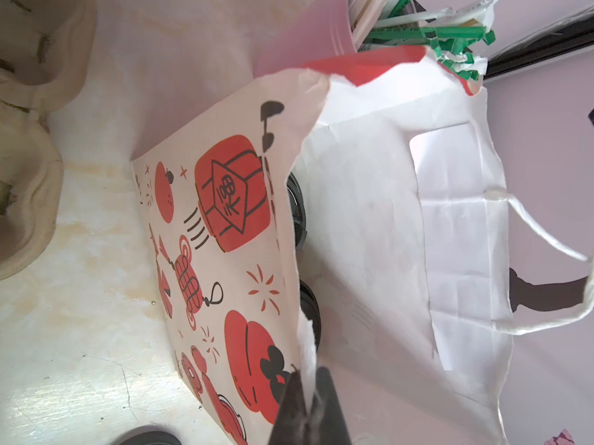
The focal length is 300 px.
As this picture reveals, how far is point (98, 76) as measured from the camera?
0.890ft

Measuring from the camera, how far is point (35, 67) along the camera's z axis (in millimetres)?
227

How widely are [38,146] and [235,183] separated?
0.558ft

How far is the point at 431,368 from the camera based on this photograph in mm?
203

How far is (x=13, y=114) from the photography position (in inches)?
7.74

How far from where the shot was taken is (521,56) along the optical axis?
687 millimetres

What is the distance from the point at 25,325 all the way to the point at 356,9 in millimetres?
356

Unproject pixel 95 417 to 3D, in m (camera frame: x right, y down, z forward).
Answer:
(-0.183, 0.166, 0.279)

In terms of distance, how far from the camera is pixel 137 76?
11.36 inches

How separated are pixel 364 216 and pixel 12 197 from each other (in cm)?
25.3

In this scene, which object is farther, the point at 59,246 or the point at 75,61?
the point at 59,246

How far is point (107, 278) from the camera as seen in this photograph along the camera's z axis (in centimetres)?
28.0

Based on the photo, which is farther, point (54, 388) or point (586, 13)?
point (586, 13)

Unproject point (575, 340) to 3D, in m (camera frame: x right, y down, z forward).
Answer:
(0.562, 0.223, 0.581)

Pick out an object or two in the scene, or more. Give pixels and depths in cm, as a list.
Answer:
- paper bag [226, 224]: 12.9 cm
- table [13, 381]: 24.7 cm

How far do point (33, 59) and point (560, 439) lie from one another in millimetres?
975

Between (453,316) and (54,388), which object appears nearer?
(453,316)

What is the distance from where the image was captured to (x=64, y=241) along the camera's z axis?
0.859 feet
